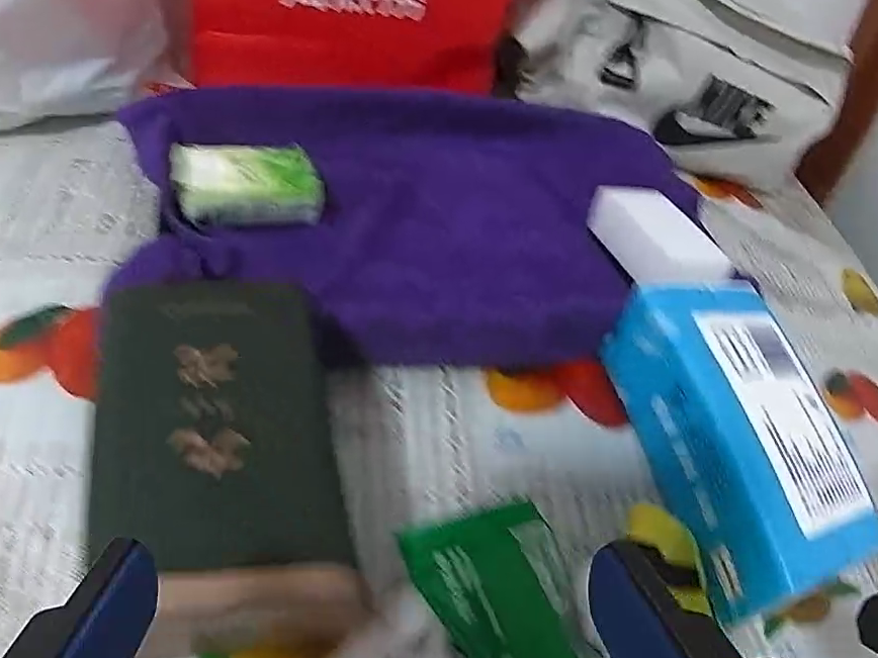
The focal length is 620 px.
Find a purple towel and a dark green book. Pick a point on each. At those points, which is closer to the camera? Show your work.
Purple towel: pixel (415, 215), depth: about 35.5 cm
Dark green book: pixel (212, 428), depth: about 18.3 cm
Depths: 18.3 < 35.5
Closer: dark green book
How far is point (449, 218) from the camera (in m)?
0.360
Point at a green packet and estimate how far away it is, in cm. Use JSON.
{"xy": [511, 650], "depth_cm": 18.6}
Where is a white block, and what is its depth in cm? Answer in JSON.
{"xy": [663, 241], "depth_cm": 31.6}
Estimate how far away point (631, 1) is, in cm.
38.1
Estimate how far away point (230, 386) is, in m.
0.193
